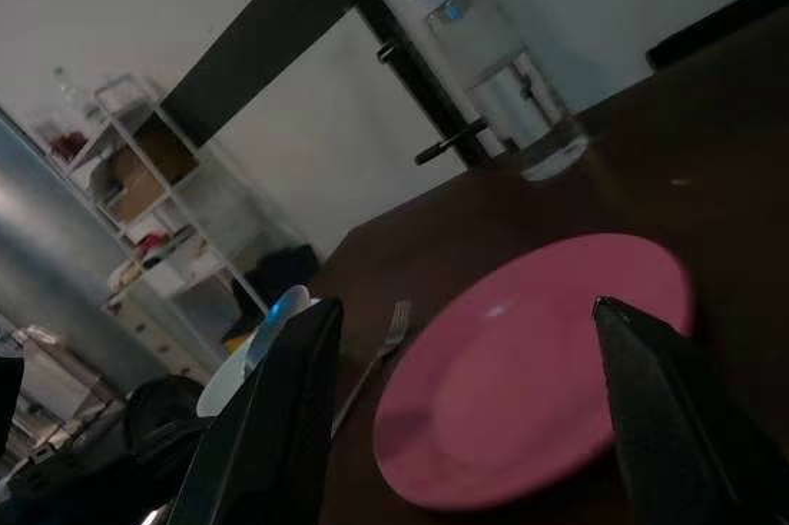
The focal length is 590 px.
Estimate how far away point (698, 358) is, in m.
0.084
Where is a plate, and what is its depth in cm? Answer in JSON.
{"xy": [493, 411], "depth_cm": 31.7}
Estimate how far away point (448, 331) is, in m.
0.401
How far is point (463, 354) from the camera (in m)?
0.383
